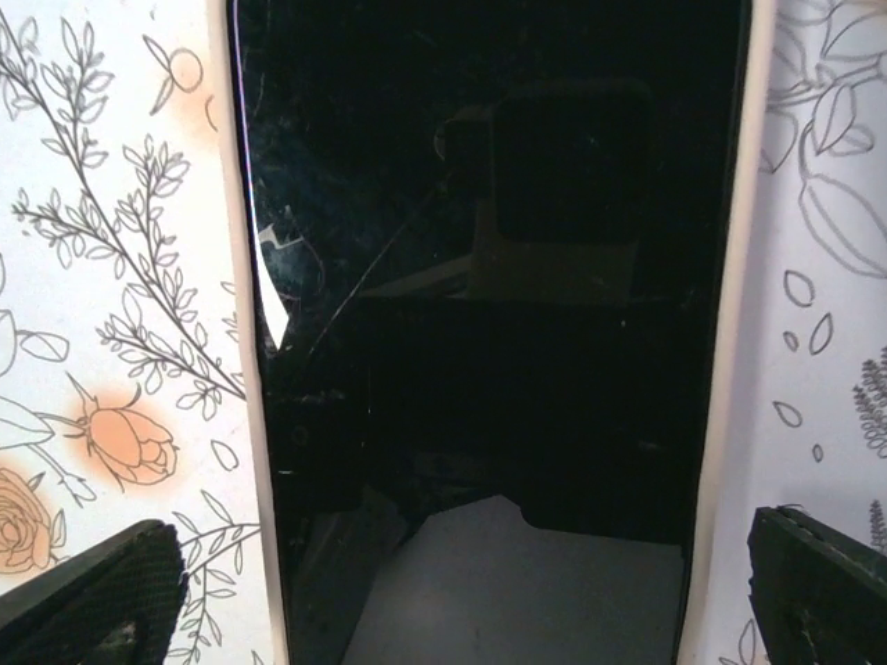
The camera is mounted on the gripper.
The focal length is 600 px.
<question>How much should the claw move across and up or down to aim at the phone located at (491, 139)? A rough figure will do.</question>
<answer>Right 0.00 metres, up 0.06 metres</answer>
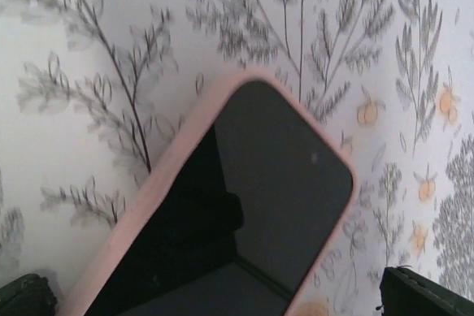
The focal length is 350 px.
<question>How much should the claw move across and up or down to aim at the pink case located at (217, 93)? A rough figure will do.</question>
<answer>Left 0.00 metres, up 0.05 metres</answer>
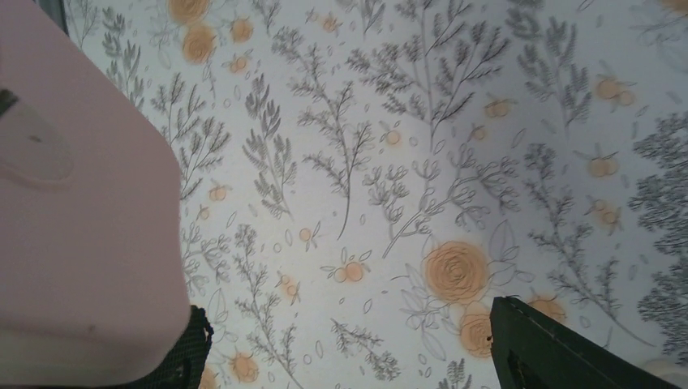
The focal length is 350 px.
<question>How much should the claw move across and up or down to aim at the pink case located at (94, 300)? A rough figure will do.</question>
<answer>Left 0.05 metres, up 0.02 metres</answer>
